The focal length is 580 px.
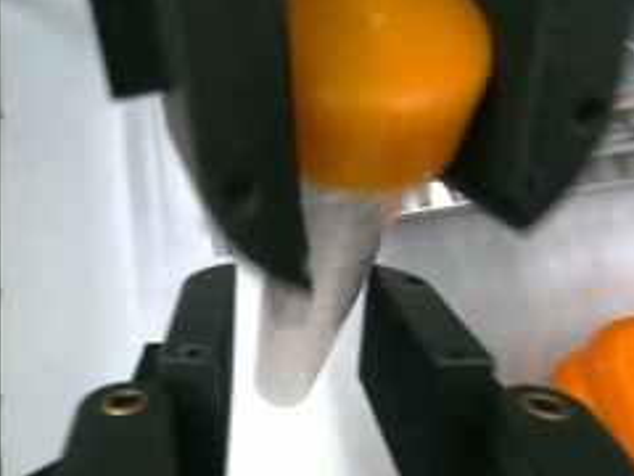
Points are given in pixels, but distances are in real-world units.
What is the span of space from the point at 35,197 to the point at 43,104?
4.9cm

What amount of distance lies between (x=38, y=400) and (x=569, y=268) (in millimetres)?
216

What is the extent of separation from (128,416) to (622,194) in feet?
0.834

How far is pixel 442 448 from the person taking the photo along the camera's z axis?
2.86 inches

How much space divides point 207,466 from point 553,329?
196 mm

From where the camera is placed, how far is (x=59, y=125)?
0.838 ft

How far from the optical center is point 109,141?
0.254 metres

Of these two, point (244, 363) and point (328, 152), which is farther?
point (244, 363)

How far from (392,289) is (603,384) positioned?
12.2 centimetres

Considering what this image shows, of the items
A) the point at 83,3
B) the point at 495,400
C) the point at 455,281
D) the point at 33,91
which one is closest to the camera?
the point at 495,400

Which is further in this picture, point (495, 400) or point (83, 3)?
point (83, 3)

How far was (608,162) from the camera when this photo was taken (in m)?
0.251

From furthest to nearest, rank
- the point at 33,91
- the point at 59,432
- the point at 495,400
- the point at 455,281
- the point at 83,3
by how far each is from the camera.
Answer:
the point at 83,3 > the point at 33,91 > the point at 455,281 > the point at 59,432 > the point at 495,400

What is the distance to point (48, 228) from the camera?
0.234m

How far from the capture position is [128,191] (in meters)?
0.244

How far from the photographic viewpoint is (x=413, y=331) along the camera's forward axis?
3.09 inches

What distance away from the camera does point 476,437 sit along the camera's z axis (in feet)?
0.239

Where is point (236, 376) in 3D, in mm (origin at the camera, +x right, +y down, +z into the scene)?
(-31, 53, 215)

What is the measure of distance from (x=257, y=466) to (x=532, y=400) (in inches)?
6.11

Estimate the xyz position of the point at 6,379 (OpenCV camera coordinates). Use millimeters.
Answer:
(-120, 55, 206)

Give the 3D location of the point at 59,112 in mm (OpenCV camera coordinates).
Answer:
(-120, -59, 258)

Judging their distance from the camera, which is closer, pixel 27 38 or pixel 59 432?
pixel 59 432

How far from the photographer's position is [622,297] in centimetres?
24.2
